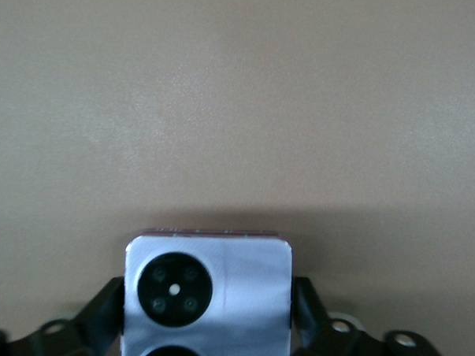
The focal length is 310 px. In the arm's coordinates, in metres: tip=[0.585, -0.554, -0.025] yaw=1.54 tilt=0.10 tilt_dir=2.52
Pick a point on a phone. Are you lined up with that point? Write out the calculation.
Phone: at (236, 292)
Where the gripper would land: (211, 285)
Offset right in the image ≈ 0.012 m
Offset up in the image ≈ 0.009 m, after correcting for the viewing angle (in raw pixels, the point is below the landing spot)
Image right, in the arm's axes = (cos(yaw), sin(yaw)) = (cos(1.54), sin(1.54)) = (0.031, 1.000)
Image up, in the arm's axes = (-sin(yaw), cos(yaw)) = (-1.000, 0.031)
Move = offset right · image right + offset up · image up = 0.012 · (0.031, 1.000) + 0.009 · (-1.000, 0.031) = (-0.009, 0.012) m
Goal = tip + move = (0.585, -0.554) + (-0.009, 0.012) = (0.576, -0.542) m
Length of the move = √((-0.009)² + 0.012²) = 0.015 m
Lined up (within 0.02 m)? 0.015 < 0.02, so yes
